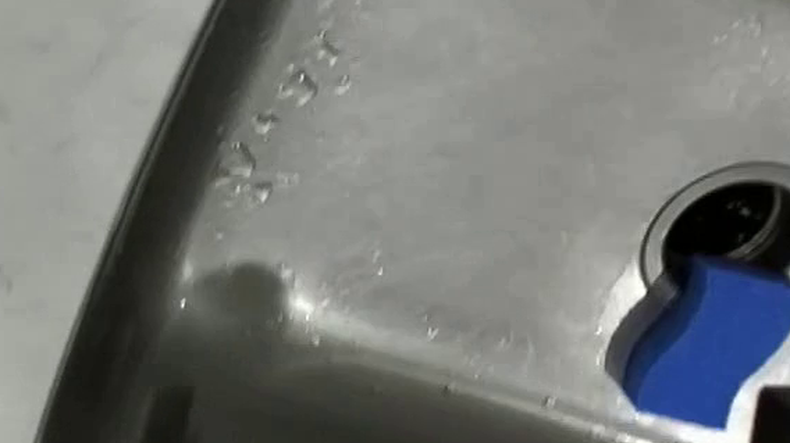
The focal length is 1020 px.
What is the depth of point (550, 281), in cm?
65.7
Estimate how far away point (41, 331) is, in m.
0.373
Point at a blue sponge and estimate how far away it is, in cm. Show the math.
Pixel: (719, 331)
Edge pixels: (659, 415), (758, 271)
Size in pixels = √((758 - 659)² + (415 - 271)²) = 175 px
Real size ≈ 11.6 cm
Depth = focal length × real size / size in pixels = 1020 × 11.6 / 175 = 67.6 cm
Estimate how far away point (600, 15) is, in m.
0.548
